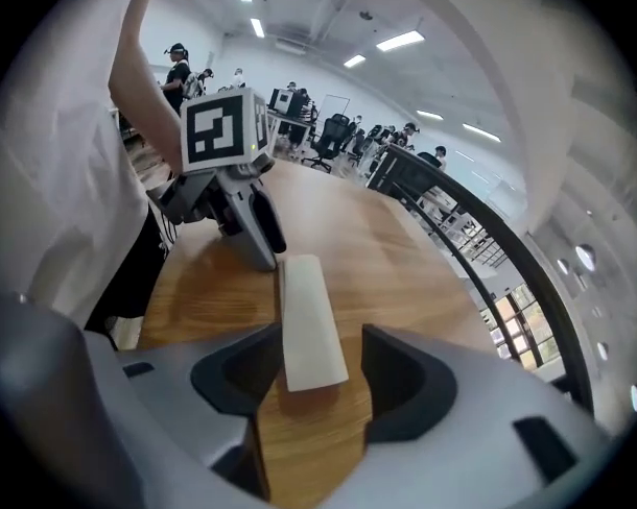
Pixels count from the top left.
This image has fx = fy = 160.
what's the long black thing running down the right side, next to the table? a black railing
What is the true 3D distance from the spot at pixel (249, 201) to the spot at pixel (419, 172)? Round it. 40 in.
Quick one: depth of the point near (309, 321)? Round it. 7 in.
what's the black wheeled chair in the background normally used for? it's normally used for sitting on, usually at a desk.
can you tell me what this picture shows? a wooden table with a folded pale cloth or paper on it between a gripper's jaws, another gripper with a black and white marker cube held over the table, and a bright office with people and chairs behind.
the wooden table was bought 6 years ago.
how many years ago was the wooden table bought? the wooden table was bought 6 years ago.
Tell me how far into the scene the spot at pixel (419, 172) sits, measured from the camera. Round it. 31 in.
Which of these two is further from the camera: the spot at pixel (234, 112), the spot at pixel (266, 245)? The spot at pixel (266, 245).
